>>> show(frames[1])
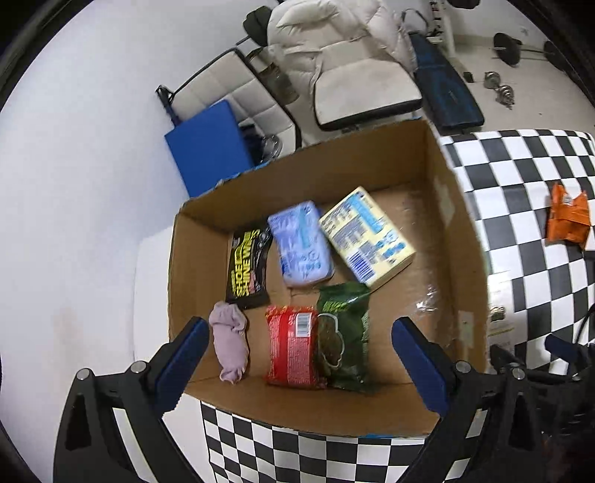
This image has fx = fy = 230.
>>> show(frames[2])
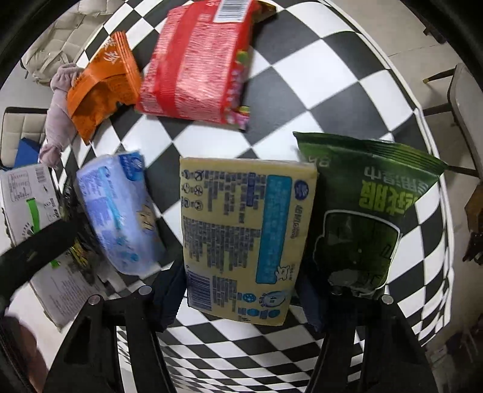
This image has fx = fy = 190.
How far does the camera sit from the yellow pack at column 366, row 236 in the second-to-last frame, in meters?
0.219
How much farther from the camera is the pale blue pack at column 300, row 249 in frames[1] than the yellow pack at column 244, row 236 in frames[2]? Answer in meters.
0.184
